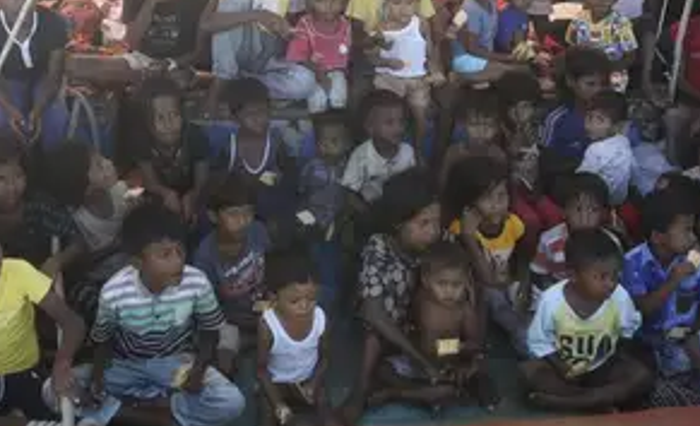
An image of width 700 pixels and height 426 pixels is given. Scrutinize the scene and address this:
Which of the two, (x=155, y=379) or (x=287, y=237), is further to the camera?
(x=287, y=237)

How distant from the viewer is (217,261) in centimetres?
311

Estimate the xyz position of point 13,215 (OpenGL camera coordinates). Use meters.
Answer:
(-1.07, -0.01, -3.01)

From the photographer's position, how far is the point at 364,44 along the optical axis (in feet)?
12.5

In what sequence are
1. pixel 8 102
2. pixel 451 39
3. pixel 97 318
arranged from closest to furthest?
pixel 97 318 → pixel 8 102 → pixel 451 39

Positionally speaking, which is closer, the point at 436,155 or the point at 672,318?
the point at 672,318

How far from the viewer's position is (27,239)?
3095 mm

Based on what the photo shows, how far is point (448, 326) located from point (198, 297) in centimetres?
79

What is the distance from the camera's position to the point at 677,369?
3220 mm

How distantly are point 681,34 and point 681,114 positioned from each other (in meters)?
0.42

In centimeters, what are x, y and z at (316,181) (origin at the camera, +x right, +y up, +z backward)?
(-13, 12, -355)

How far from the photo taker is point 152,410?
278cm

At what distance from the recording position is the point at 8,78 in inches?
135

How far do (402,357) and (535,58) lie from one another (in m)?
1.75

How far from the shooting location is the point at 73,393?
2.65m

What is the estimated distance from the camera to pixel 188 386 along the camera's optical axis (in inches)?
109

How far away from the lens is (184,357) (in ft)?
9.32

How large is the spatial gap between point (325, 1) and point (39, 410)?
1.78 metres

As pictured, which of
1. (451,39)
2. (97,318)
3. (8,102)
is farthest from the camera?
(451,39)

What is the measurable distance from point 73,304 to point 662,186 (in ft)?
6.73

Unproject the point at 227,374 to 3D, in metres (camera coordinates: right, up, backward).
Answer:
(-0.37, -0.48, -2.93)

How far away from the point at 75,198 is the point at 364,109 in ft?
3.54

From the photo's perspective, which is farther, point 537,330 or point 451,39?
point 451,39
